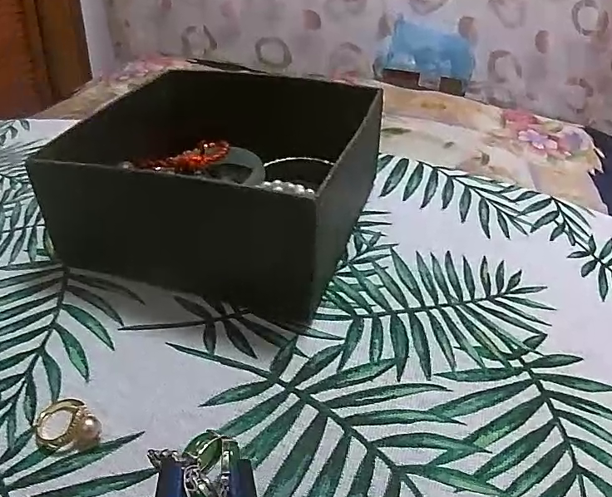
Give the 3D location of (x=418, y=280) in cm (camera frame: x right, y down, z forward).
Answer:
(5.0, 1.3, 22.5)

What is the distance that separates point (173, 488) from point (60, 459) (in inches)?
2.81

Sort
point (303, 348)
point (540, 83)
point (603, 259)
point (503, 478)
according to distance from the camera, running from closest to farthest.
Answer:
point (503, 478)
point (303, 348)
point (603, 259)
point (540, 83)

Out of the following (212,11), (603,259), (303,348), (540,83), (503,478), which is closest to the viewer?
(503,478)

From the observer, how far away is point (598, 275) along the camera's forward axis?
0.788 ft

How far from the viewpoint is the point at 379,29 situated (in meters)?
1.929

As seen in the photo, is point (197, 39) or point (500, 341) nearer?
point (500, 341)

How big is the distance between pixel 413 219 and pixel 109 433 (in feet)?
0.600

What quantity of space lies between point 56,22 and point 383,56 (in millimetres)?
1216

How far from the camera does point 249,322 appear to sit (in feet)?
0.650

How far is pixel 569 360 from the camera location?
0.625ft

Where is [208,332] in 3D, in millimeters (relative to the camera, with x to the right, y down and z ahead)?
(-38, 32, 193)

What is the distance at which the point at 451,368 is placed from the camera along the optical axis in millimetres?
184

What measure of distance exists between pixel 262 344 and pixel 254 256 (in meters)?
0.033

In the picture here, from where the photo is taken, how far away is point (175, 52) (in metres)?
2.164

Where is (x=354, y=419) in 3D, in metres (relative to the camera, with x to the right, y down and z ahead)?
(0.017, 0.056, 0.164)

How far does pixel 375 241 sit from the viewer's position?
24.7 centimetres

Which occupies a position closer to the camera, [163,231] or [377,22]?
[163,231]

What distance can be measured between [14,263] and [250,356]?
136mm

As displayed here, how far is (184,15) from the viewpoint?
205.6cm

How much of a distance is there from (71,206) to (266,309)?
9.2 centimetres

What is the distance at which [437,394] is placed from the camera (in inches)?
6.84
